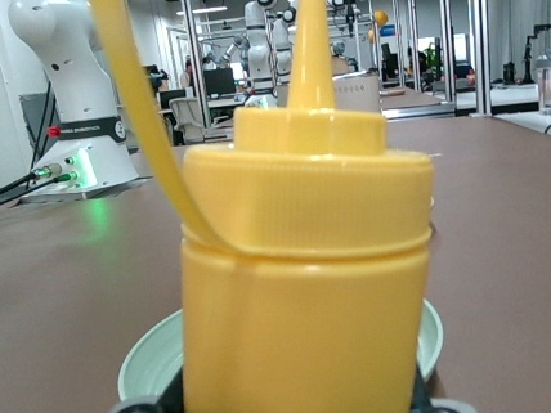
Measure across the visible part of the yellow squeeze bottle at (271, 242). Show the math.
Real span ≈ 4.7 cm
Edge pixels: (184, 241), (426, 245)
Apparent span = √((426 − 184)² + (245 − 241)²) = 242 px
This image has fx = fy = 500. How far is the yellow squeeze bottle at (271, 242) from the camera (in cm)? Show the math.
Depth = focal length × real span ÷ apparent span = 500 × 4.7 ÷ 242 = 9.7 cm
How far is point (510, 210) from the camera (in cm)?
61.5
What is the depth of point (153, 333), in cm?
33.8
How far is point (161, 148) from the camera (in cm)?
8.0
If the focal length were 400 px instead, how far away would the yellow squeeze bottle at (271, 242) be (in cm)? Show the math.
Depth = focal length × real span ÷ apparent span = 400 × 4.7 ÷ 242 = 7.8 cm
